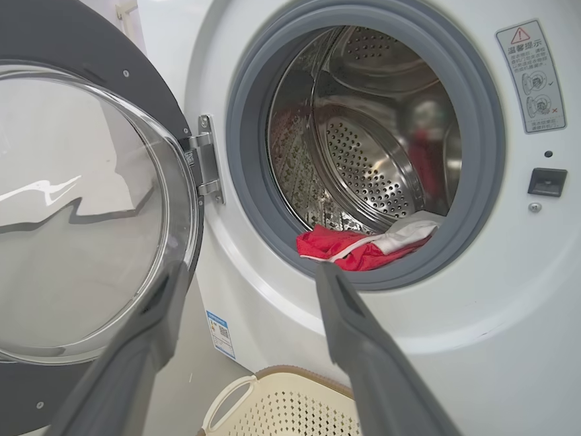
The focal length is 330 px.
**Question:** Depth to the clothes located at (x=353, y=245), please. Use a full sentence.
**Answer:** Seen from the camera, the clothes located at (x=353, y=245) lie at a depth of 18.3 inches.

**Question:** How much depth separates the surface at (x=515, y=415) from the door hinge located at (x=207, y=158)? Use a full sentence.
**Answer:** Along the optical axis, the door hinge located at (x=207, y=158) is offset behind the surface at (x=515, y=415) by 5.2 inches.

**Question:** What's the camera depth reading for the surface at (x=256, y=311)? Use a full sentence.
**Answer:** The z-distance from the camera to the surface at (x=256, y=311) is 21.5 inches.

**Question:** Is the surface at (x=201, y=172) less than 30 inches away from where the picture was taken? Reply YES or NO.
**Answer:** YES

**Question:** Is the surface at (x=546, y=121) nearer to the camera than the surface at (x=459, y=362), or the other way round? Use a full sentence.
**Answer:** The surface at (x=459, y=362) and the surface at (x=546, y=121) differ in depth, and the closer of them is the surface at (x=546, y=121).

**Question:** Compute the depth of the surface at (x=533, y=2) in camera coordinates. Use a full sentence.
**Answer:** From the viewpoint of this photo, the surface at (x=533, y=2) is 9.4 inches away.

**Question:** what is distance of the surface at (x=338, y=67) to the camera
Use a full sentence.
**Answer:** Along the camera's viewing axis, the surface at (x=338, y=67) is 26.1 inches out.

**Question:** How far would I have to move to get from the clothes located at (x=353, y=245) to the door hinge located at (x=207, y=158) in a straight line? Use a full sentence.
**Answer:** The distance from the clothes located at (x=353, y=245) to the door hinge located at (x=207, y=158) is 9.8 inches.

